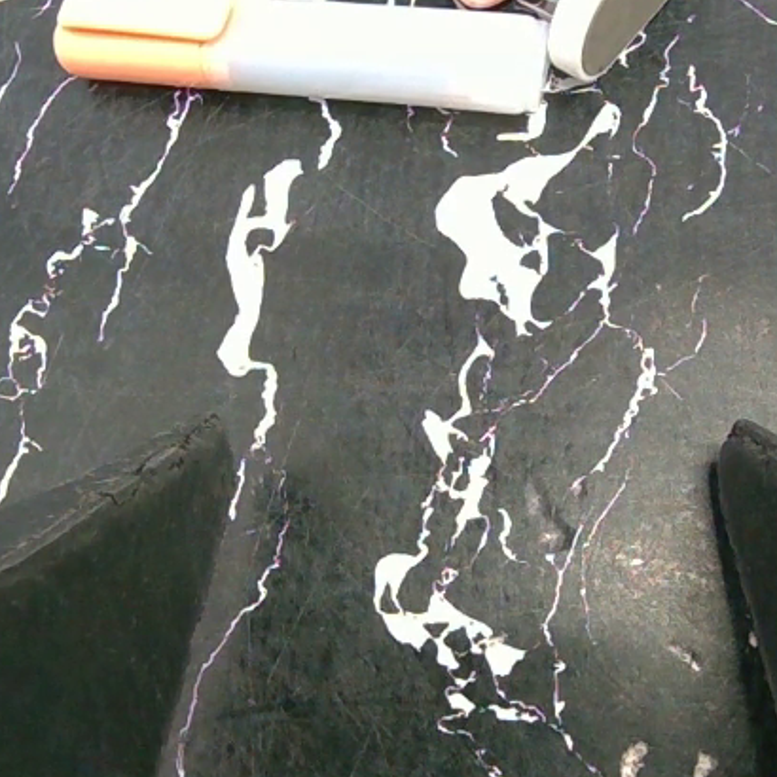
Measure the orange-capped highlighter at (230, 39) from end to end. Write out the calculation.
True span ≈ 11.4 cm
Edges: (56, 24), (547, 68)
Apparent span = √((547 − 56)² + (68 − 24)²) = 493 px
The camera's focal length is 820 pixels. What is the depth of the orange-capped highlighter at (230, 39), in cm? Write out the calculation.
Distance = focal length × true span ÷ apparent span = 820 × 11.4 ÷ 493 = 19.0 cm
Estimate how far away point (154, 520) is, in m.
0.112
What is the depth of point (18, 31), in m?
0.211
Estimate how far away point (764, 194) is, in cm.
17.4
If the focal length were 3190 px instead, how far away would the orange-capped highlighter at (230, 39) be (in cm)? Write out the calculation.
Distance = focal length × true span ÷ apparent span = 3190 × 11.4 ÷ 493 = 73.8 cm
